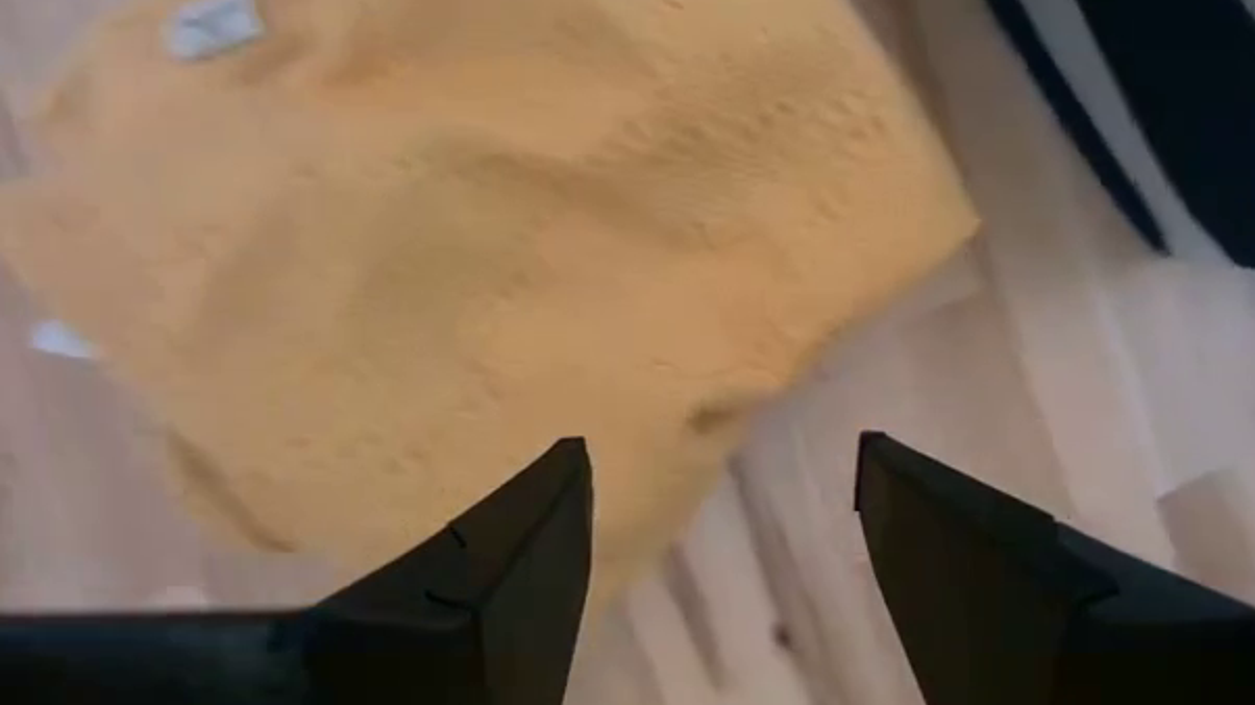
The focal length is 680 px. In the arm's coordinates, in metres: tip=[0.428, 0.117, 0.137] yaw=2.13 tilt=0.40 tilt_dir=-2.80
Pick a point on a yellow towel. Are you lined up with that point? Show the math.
Yellow towel: pixel (507, 215)
Going straight down, the gripper lands at: (664, 430)
Error right in the picture ≈ -0.051 m
Error up in the picture ≈ 0.069 m
Picture right, in the arm's axes = (cos(yaw), sin(yaw)) = (cos(2.13), sin(2.13)) = (-0.531, 0.848)
Picture up, in the arm's axes = (-sin(yaw), cos(yaw)) = (-0.848, -0.531)
Move = error right · picture right + error up · picture up = -0.051 · (-0.531, 0.848) + 0.069 · (-0.848, -0.531) = (-0.031, -0.080) m
Goal = tip + move = (0.428, 0.117) + (-0.031, -0.080) = (0.397, 0.037) m
Length of the move = √((-0.031)² + (-0.080)²) = 0.086 m
Lined up (within 0.02 m)? 0.086 ≥ 0.02, so no
